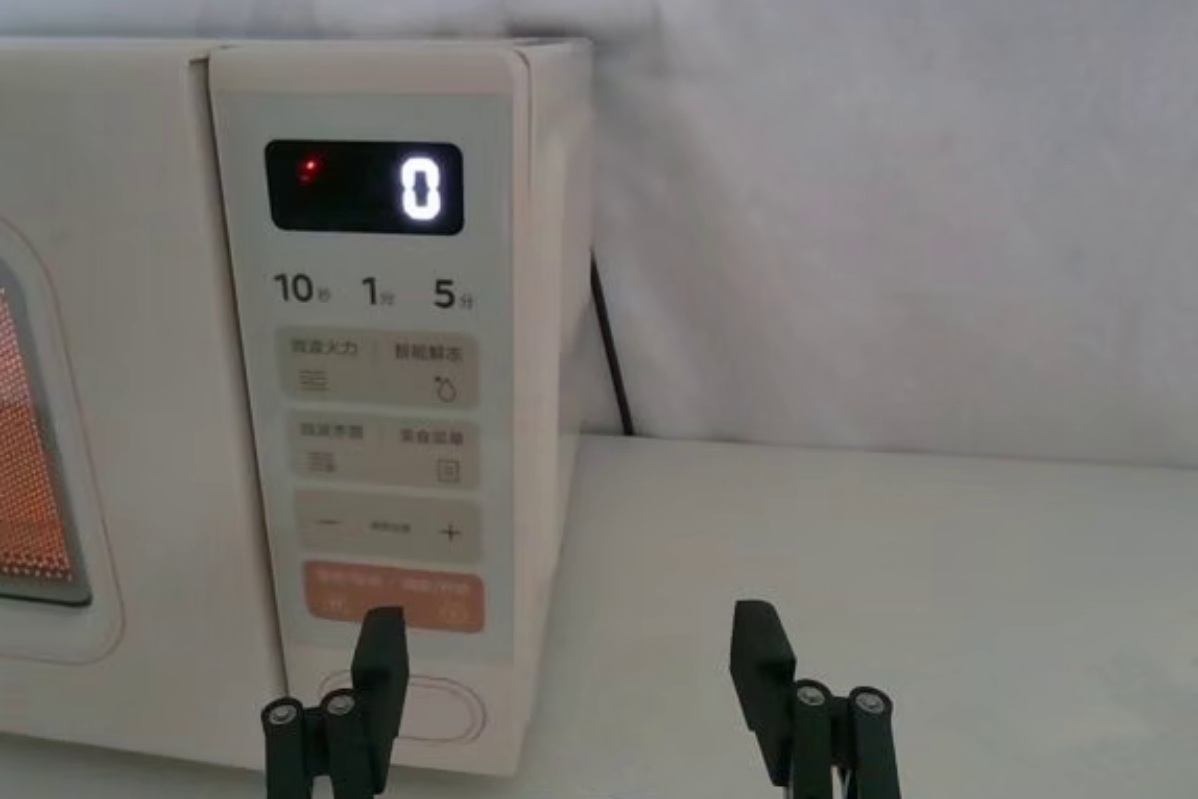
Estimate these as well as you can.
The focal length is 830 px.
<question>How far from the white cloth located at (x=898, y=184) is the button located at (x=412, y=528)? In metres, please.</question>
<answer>Estimated: 0.365 m.</answer>
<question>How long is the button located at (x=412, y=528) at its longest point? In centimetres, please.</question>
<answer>5.7 cm or so.</answer>
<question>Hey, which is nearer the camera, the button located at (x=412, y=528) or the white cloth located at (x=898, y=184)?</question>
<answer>Pretty sure it's the button.</answer>
